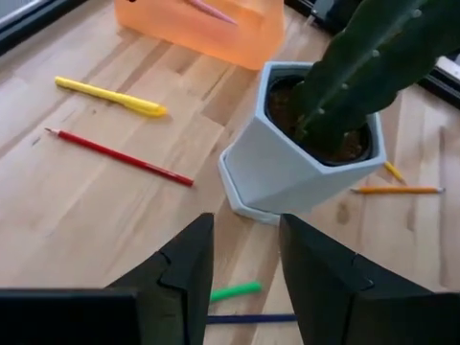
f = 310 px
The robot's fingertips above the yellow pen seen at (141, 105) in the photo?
No
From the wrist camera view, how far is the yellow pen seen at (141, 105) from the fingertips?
0.323 meters
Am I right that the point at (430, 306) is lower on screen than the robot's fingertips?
Yes
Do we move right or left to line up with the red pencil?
Left
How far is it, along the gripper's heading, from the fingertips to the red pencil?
0.239 meters
